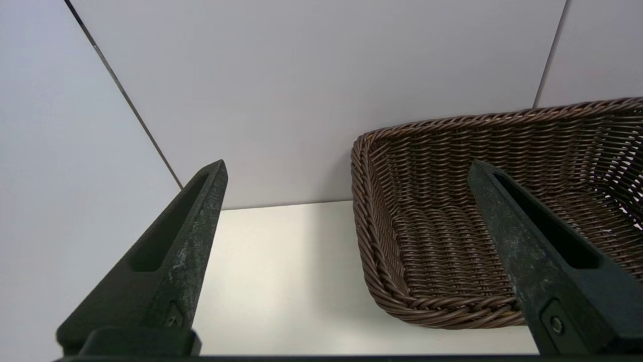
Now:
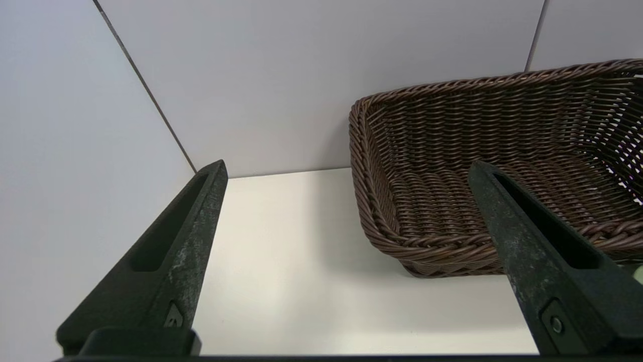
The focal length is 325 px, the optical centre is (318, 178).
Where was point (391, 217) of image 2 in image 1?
[393, 259]
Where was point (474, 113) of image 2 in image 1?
[481, 149]
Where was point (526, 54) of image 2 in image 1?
[535, 91]
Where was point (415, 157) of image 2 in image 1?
[419, 193]
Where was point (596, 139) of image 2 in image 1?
[607, 176]
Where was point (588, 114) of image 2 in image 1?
[599, 152]
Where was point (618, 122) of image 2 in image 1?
[630, 161]
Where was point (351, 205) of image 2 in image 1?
[353, 242]
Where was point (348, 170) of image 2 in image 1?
[350, 203]
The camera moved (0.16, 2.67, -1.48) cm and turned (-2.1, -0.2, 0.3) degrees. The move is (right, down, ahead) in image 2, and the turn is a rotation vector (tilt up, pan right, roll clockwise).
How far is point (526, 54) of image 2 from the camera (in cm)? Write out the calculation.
Match in image 1: (535, 91)
Lens distortion: small
Without the rotation = (535, 91) rotated by (2.1, 0.2, -0.3) degrees = (538, 77)
Shift in y = 77 - 54 = 23 px
Pixels from centre = 77 - 178 = -101 px
Depth = (focal length * move down - pixels from centre * move ahead) / shift = (325 * 2.67 - (-101) * (-1.48)) / 23 = (867.75 - 149.48) / 23 = 718.27 / 23 = 31.2 cm
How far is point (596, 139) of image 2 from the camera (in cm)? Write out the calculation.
Match in image 1: (607, 176)
Lens distortion: small
Without the rotation = (607, 176) rotated by (2.1, 0.2, -0.3) degrees = (609, 163)
Shift in y = 163 - 139 = 24 px
Pixels from centre = 163 - 178 = -15 px
Depth = (focal length * move down - pixels from centre * move ahead) / shift = (325 * 2.67 - (-15) * (-1.48)) / 24 = (867.75 - 22.2) / 24 = 845.55 / 24 = 35.2 cm
